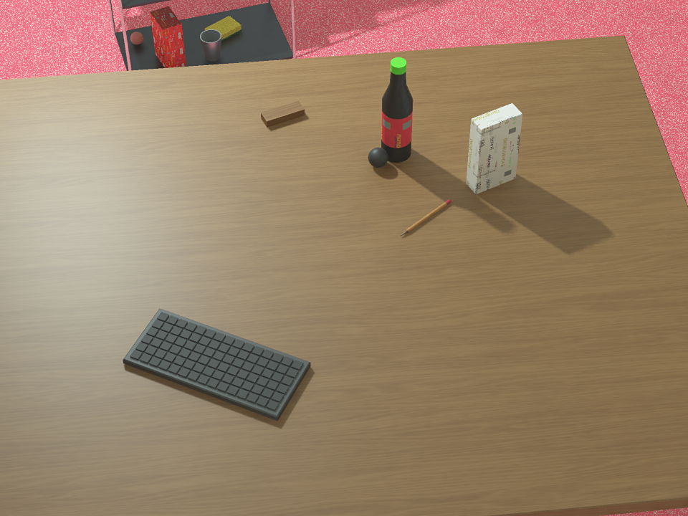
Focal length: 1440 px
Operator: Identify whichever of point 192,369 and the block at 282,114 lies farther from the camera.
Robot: The block at 282,114
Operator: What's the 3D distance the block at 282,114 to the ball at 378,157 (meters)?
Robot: Approx. 0.24 m
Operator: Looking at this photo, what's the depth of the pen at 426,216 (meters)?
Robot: Approx. 2.75 m
